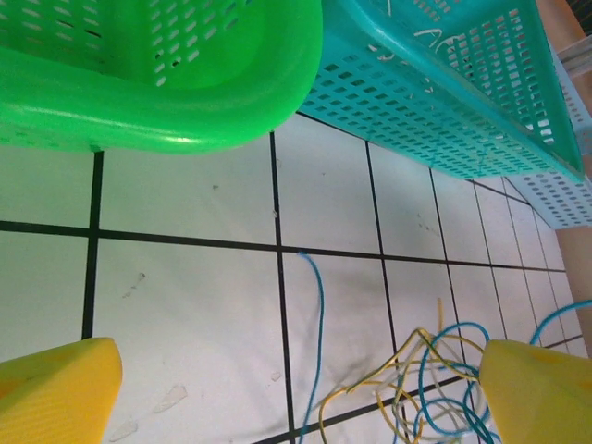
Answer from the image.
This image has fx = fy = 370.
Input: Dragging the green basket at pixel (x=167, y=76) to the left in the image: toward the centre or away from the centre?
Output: away from the centre
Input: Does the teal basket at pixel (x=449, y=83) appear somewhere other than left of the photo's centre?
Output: yes
